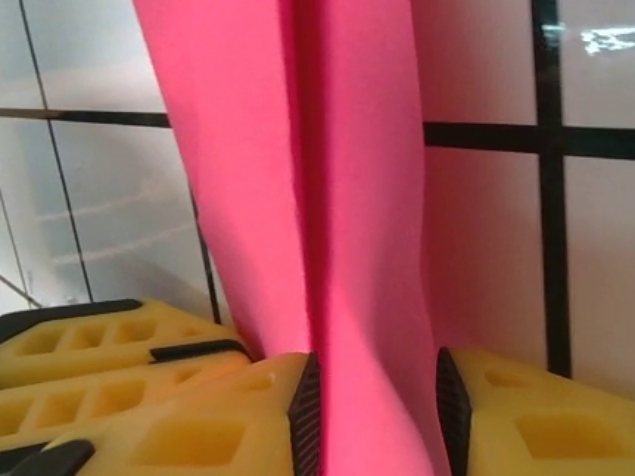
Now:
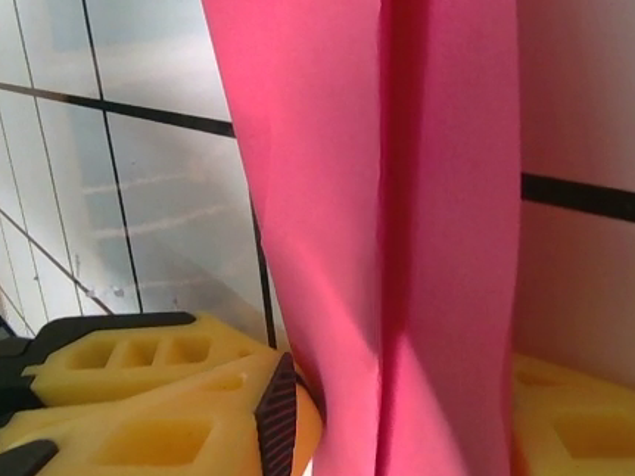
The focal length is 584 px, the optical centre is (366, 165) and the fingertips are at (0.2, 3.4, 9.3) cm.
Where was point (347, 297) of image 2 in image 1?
[277, 260]
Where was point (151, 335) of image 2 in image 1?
[98, 321]
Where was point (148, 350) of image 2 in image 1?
[95, 334]
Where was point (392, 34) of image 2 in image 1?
[290, 10]
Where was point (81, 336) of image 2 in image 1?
[29, 327]
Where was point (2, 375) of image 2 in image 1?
out of view
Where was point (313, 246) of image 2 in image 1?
[242, 214]
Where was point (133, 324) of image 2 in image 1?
[80, 313]
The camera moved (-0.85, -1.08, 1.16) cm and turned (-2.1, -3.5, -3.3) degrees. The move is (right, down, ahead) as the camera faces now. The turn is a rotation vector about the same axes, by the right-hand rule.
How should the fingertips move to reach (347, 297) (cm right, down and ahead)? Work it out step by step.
In image 1: (277, 260)
Lens distortion: small
Without the rotation = (277, 260) rotated by (2.1, 3.5, 3.3) degrees = (309, 233)
Disparity in y = 233 − 297 = -64 px
Pixels from centre = 233 − 165 = 68 px
Depth = (focal length × move down − pixels from centre × move ahead) ÷ disparity = (584 × (-1.08) − 68 × 1.16) ÷ (-64) = (-630.72 − 78.88) ÷ (-64) = -709.6 ÷ (-64) = 11.1 cm
Right of the camera = (x − centre x) × depth ÷ focal length = (347 − 366) × 11.1 ÷ 584 = -0.4 cm
Down from the camera = (y − centre y) × depth ÷ focal length = (297 − 165) × 11.1 ÷ 584 = 2.5 cm
From the fingertips = (right, down, depth) − fingertips = (-0.4, 2.5, 11.1) − (0.2, 3.4, 9.3) = (-0.6, -0.9, 1.8) cm
Between the fingers? no
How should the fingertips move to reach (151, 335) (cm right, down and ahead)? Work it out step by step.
In image 1: (98, 321)
Lens distortion: small
Without the rotation = (98, 321) rotated by (2.1, 3.5, 3.3) degrees = (135, 281)
Disparity in y = 281 − 335 = -54 px
Pixels from centre = 281 − 165 = 116 px
Depth = (focal length × move down − pixels from centre × move ahead) ÷ disparity = (584 × (-1.08) − 116 × 1.16) ÷ (-54) = (-630.72 − 134.56) ÷ (-54) = -765.28 ÷ (-54) = 14.2 cm
Right of the camera = (x − centre x) × depth ÷ focal length = (151 − 366) × 14.2 ÷ 584 = -5.2 cm
Down from the camera = (y − centre y) × depth ÷ focal length = (335 − 165) × 14.2 ÷ 584 = 4.1 cm
From the fingertips = (right, down, depth) − fingertips = (-5.2, 4.1, 14.2) − (0.2, 3.4, 9.3) = (-5.4, 0.7, 4.9) cm
Between the fingers? no
